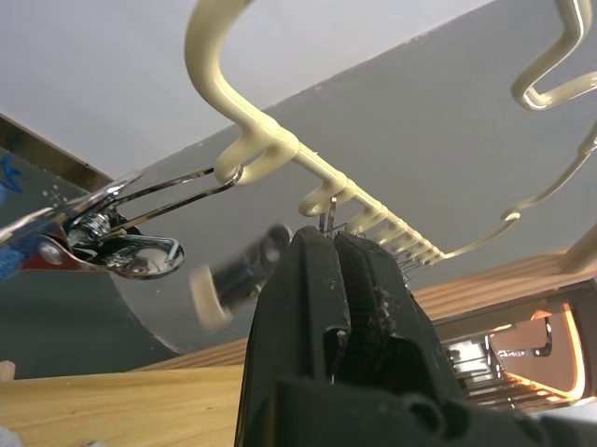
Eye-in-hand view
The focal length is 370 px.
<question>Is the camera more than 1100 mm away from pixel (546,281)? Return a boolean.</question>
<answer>False</answer>
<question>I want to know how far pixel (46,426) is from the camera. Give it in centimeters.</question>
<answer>The depth is 24.3 cm.</answer>
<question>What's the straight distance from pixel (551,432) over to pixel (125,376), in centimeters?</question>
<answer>roughly 33.4 cm</answer>
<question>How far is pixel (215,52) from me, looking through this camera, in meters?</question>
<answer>Estimated at 0.087 m.</answer>
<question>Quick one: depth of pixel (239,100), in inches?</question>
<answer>About 3.7 in.</answer>
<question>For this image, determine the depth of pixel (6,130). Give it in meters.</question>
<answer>About 0.861 m from the camera.</answer>
